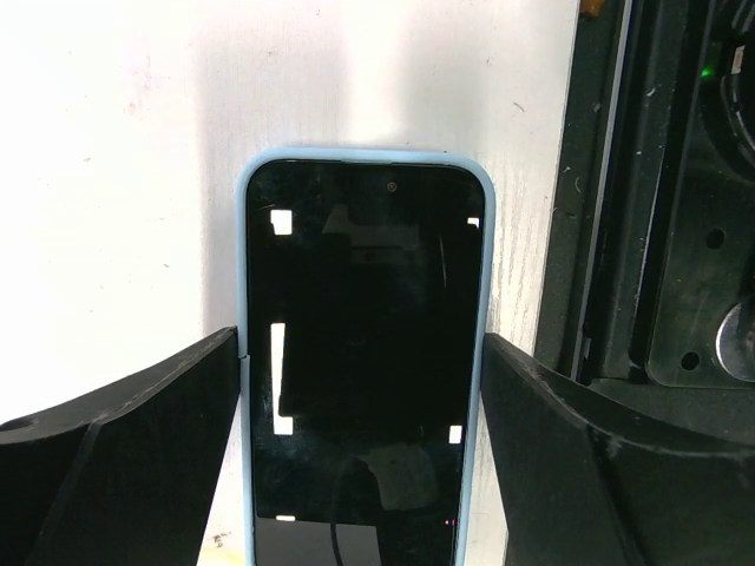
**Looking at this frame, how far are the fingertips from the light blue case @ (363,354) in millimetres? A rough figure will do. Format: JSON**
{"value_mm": 5}

